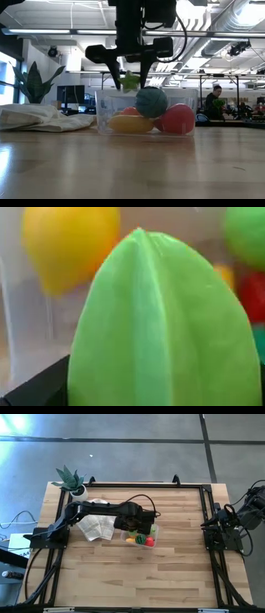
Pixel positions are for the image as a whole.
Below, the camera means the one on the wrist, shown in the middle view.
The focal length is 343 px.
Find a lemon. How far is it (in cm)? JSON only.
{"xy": [68, 220], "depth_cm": 14.1}
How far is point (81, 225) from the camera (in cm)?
14.2
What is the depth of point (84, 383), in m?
0.083
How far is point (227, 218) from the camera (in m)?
0.154
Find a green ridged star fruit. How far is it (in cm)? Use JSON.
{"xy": [163, 363], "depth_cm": 7.5}
